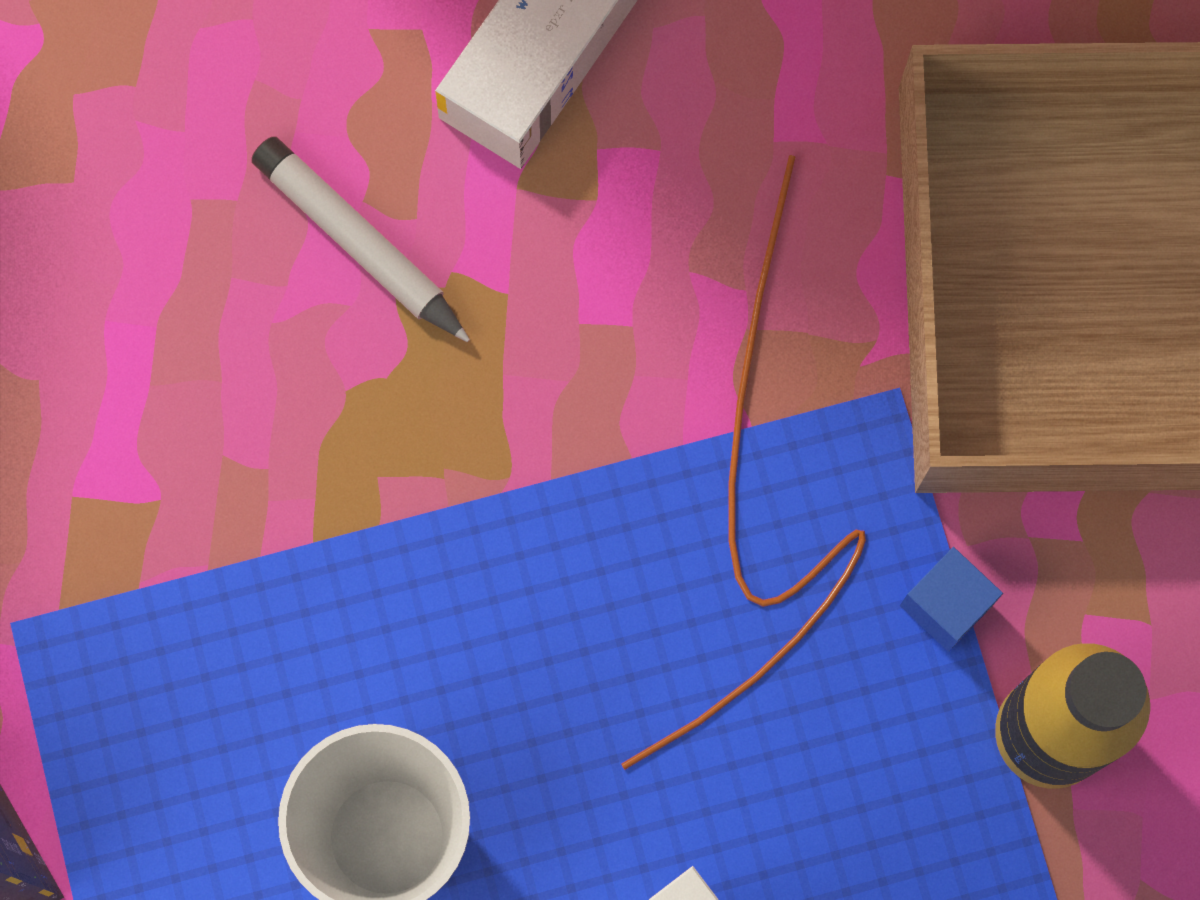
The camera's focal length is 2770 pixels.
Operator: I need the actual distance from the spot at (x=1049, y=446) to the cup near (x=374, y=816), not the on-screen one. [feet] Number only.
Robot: 1.1
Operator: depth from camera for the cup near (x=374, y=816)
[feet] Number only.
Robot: 3.9
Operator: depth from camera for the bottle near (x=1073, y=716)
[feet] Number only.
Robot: 3.6
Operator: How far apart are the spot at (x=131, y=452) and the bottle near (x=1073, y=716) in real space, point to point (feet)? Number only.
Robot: 1.4
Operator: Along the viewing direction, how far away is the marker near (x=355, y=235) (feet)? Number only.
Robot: 4.1
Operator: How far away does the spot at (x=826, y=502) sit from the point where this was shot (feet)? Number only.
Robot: 4.1
